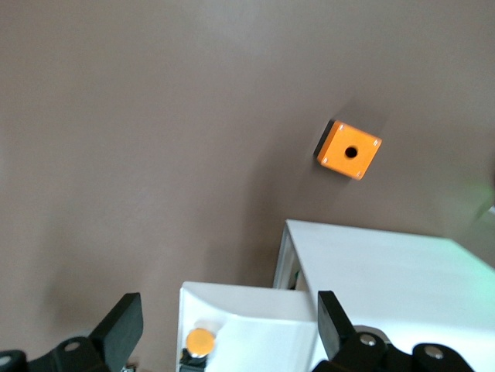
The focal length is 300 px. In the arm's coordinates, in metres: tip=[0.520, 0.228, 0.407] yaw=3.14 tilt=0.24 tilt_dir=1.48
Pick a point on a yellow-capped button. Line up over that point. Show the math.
Yellow-capped button: pixel (199, 341)
Where the gripper would land: (245, 143)
Error right in the image ~ -0.060 m
Error up in the image ~ -0.218 m
Image right, in the arm's axes = (cos(yaw), sin(yaw)) = (cos(3.14), sin(3.14)) = (-1.000, 0.002)
Image up, in the arm's axes = (-sin(yaw), cos(yaw)) = (-0.002, -1.000)
Move = error right * image right + error up * image up = -0.060 * (-1.000, 0.002) + (-0.218) * (-0.002, -1.000) = (0.060, 0.218) m
New position = tip + move = (0.520, 0.228) + (0.060, 0.218) = (0.580, 0.446) m
Length of the move = sqrt(0.060**2 + 0.218**2) = 0.226 m
Lined up before the move (within 0.02 m)? 0.226 >= 0.02, so no
